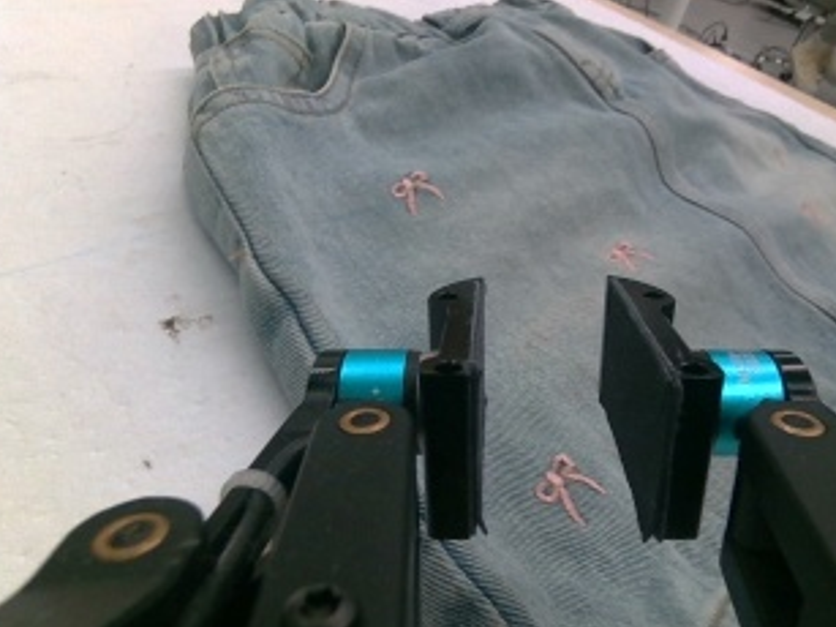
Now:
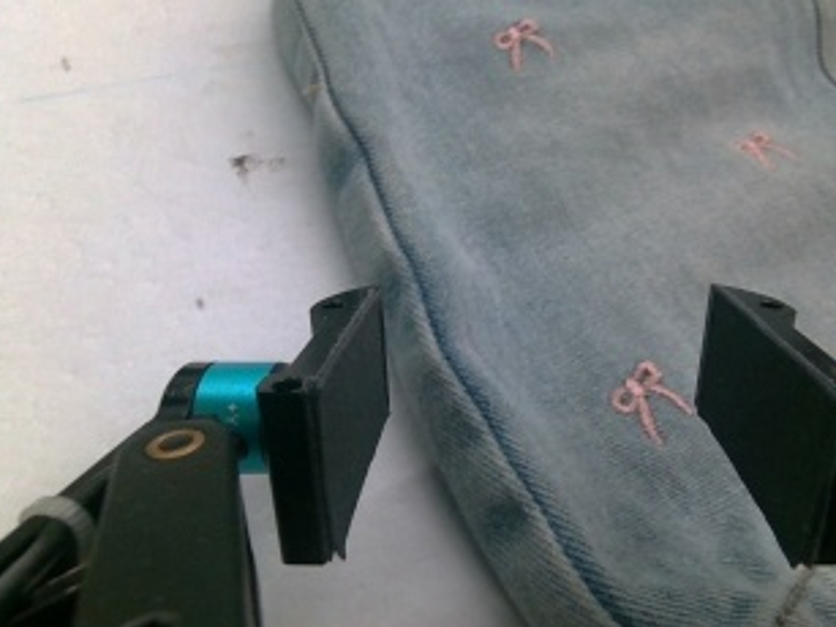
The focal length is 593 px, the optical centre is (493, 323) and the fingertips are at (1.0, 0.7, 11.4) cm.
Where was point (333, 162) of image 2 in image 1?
[264, 316]
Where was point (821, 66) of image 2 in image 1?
[662, 182]
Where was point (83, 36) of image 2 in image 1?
out of view
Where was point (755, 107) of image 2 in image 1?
[616, 221]
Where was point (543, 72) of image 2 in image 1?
[437, 213]
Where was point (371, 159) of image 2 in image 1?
[299, 311]
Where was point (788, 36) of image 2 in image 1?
[632, 162]
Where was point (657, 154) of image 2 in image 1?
[543, 271]
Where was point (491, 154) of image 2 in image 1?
[401, 289]
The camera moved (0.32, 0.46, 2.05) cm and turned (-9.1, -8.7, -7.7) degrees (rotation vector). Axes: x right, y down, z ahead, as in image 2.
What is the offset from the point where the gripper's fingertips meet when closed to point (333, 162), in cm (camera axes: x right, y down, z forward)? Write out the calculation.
In image 1: (264, 316)
Lens distortion: small
Without the rotation = (264, 316) rotated by (9.1, 8.7, 7.7) degrees = (368, 199)
Shift in y = 199 − 162 = 37 px
Pixels from centre = 199 − 323 = -124 px
Depth = (focal length × move down − pixels from centre × move ahead) ÷ shift = (593 × 0.46 − (-124) × 2.05) ÷ 37 = (272.78 − (-254.2)) ÷ 37 = 526.98 ÷ 37 = 14.2 cm
Right of the camera = (x − centre x) × depth ÷ focal length = (333 − 493) × 14.2 ÷ 593 = -3.8 cm
Down from the camera = (y − centre y) × depth ÷ focal length = (162 − 323) × 14.2 ÷ 593 = -3.9 cm
From the fingertips = (right, down, depth) − fingertips = (-3.8, -3.9, 14.2) − (1.0, 0.7, 11.4) = (-4.8, -4.6, 2.8) cm
Between the fingers? no
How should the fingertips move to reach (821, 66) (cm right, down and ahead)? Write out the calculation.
In image 1: (662, 182)
Lens distortion: small
Without the rotation = (662, 182) rotated by (9.1, 8.7, 7.7) degrees = (803, 99)
Shift in y = 99 − 66 = 33 px
Pixels from centre = 99 − 323 = -224 px
Depth = (focal length × move down − pixels from centre × move ahead) ÷ shift = (593 × 0.46 − (-224) × 2.05) ÷ 33 = (272.78 − (-459.2)) ÷ 33 = 731.98 ÷ 33 = 22.2 cm
Right of the camera = (x − centre x) × depth ÷ focal length = (821 − 493) × 22.2 ÷ 593 = 12.3 cm
Down from the camera = (y − centre y) × depth ÷ focal length = (66 − 323) × 22.2 ÷ 593 = -9.6 cm
From the fingertips = (right, down, depth) − fingertips = (12.3, -9.6, 22.2) − (1.0, 0.7, 11.4) = (11.3, -10.3, 10.8) cm
Between the fingers? no
